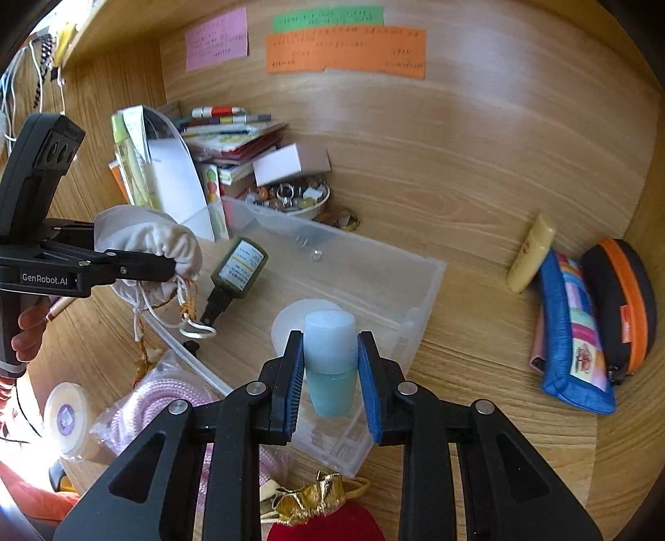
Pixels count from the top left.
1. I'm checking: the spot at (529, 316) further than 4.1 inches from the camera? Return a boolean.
True
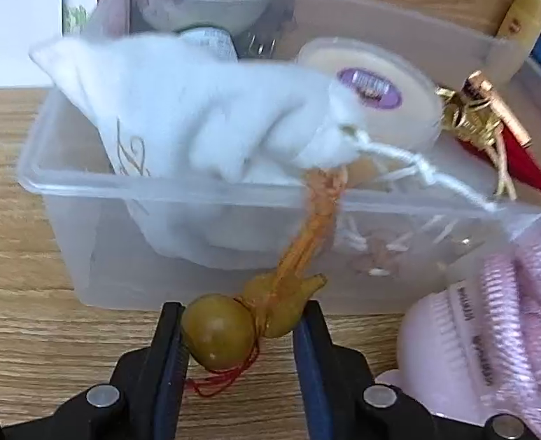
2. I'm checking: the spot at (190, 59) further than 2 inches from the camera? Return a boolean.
True
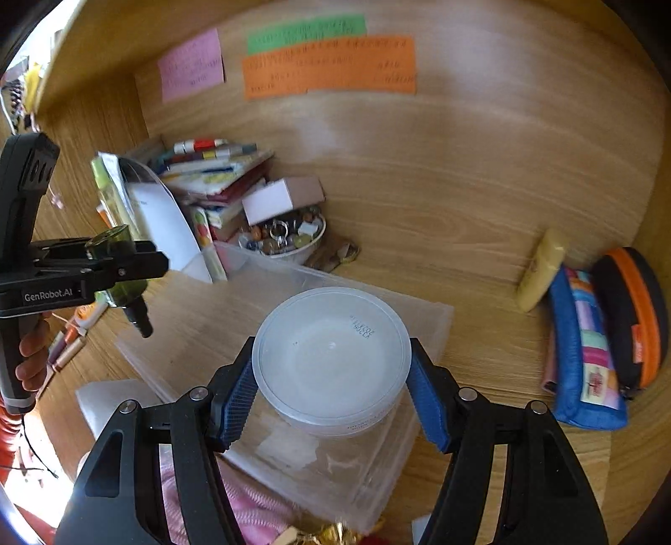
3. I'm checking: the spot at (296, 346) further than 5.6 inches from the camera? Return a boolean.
False
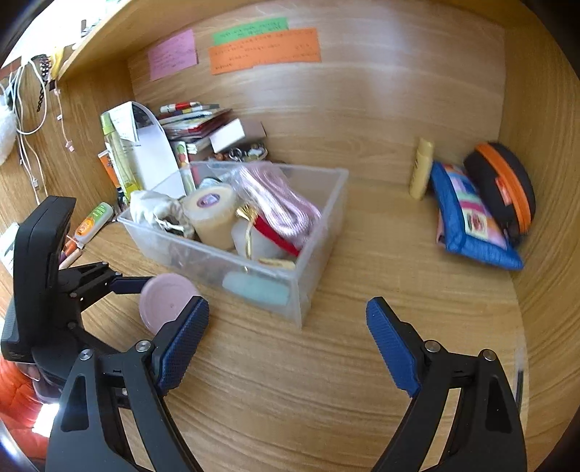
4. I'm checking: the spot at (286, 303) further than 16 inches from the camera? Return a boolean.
False
